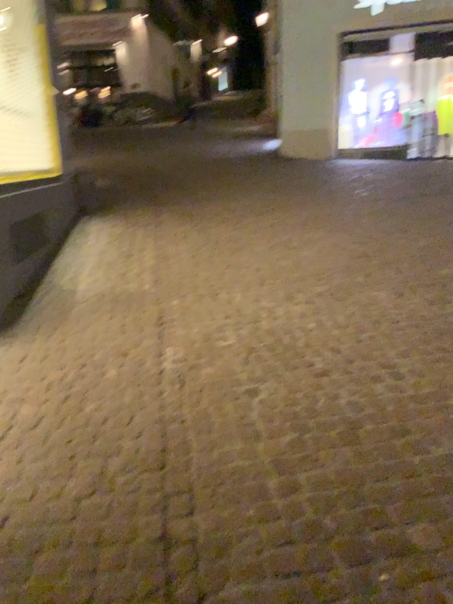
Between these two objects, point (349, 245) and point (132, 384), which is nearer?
point (132, 384)

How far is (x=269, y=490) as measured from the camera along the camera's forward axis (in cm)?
179

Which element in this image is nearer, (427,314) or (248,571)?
(248,571)

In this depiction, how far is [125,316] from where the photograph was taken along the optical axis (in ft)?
10.5

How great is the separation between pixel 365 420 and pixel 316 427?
0.22 metres

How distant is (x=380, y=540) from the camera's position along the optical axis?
158cm

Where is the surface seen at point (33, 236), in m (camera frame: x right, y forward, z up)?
(-1.44, 3.73, 0.44)

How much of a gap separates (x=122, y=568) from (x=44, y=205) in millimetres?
3212

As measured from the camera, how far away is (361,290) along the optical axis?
3547 mm

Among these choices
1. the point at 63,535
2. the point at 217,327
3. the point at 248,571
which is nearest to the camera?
the point at 248,571

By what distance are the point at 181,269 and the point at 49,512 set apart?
253 cm

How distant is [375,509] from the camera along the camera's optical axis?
1.70 meters

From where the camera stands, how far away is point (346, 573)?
4.82 feet

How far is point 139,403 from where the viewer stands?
232 cm

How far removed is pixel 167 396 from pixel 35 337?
1013mm

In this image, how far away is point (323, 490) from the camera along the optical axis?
1.78 m

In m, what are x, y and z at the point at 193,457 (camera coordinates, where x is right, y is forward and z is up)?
(-0.13, 1.98, -0.64)

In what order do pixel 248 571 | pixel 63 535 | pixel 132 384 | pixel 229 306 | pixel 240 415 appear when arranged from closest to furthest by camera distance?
pixel 248 571 < pixel 63 535 < pixel 240 415 < pixel 132 384 < pixel 229 306

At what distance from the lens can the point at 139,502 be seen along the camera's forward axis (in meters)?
1.74

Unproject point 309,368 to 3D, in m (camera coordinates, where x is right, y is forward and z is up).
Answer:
(0.43, 2.58, -0.37)

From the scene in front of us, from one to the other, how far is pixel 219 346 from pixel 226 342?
69 mm

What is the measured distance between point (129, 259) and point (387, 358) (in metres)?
2.38

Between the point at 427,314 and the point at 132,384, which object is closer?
the point at 132,384
